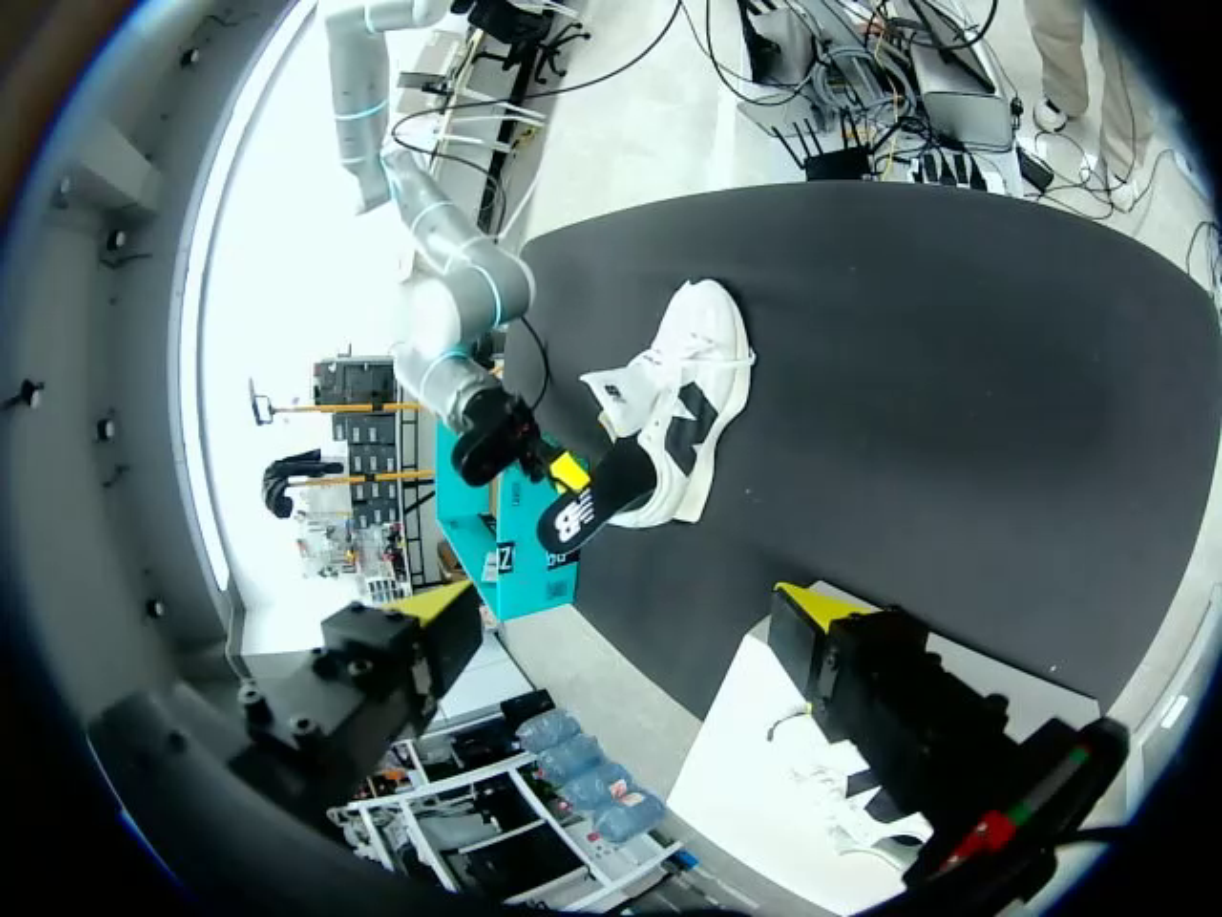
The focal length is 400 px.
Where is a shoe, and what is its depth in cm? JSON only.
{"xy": [680, 390], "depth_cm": 40.9}
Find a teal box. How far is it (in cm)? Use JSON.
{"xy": [531, 581], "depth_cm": 64.8}
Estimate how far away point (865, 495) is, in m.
0.32
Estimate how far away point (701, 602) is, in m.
0.49
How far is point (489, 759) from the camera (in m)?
2.11
